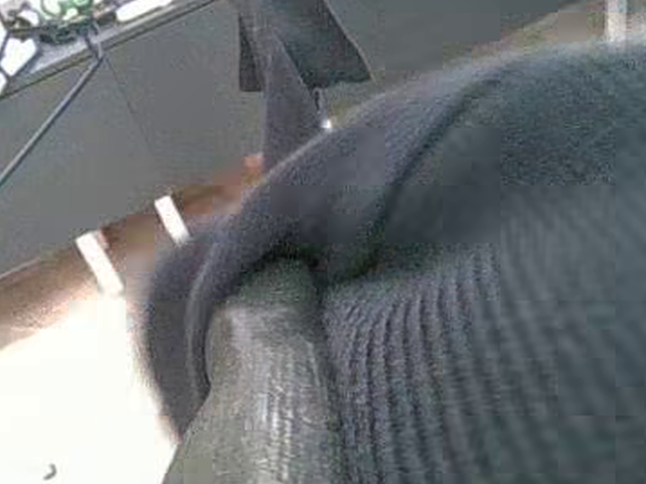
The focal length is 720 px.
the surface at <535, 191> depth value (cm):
7.2
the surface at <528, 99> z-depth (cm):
7.8
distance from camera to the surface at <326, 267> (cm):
9.2
